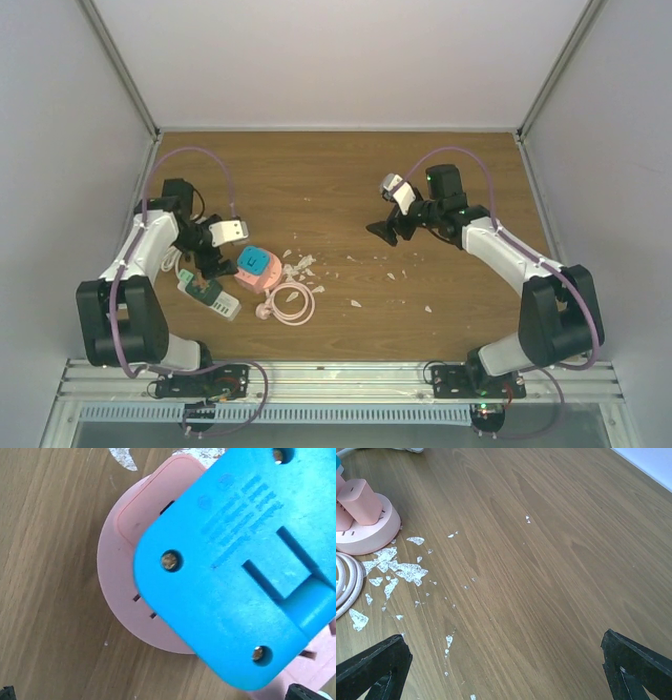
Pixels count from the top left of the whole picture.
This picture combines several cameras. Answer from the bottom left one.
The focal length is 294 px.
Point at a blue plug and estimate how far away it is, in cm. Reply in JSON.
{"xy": [257, 553], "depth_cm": 7.7}
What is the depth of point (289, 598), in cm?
8.0
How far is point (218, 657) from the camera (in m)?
0.079
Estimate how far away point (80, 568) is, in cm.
18.4
